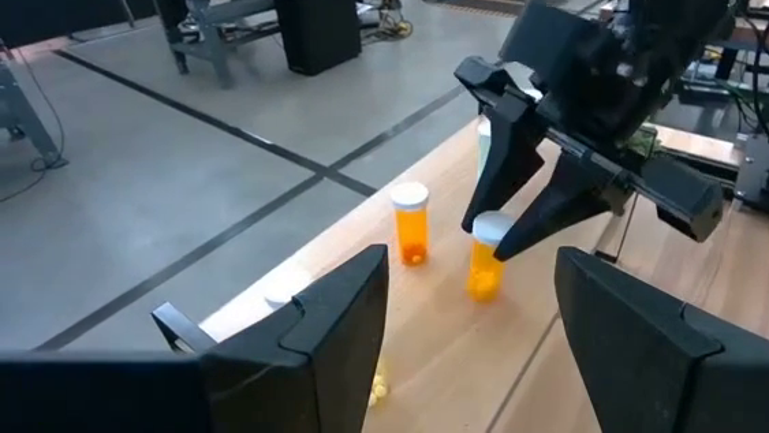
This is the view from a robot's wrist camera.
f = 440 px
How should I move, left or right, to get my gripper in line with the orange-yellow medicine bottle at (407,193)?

Left

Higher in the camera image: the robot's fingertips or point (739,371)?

The robot's fingertips

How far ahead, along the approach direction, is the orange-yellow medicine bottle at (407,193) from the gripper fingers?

19.5 centimetres

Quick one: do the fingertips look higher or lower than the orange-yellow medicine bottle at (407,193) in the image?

Lower

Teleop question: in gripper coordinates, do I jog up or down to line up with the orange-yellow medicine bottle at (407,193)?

Down

